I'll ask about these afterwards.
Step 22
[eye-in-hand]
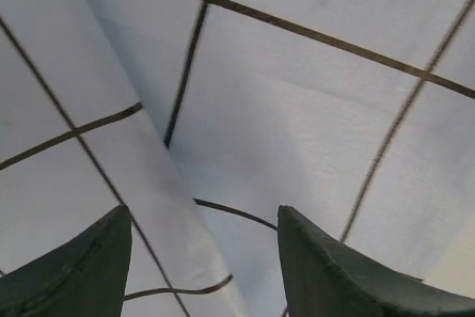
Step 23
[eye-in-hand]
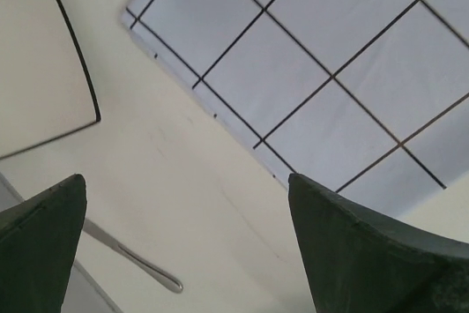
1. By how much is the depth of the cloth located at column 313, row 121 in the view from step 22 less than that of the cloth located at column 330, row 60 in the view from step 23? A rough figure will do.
13 cm
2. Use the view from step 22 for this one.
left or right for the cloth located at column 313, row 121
right
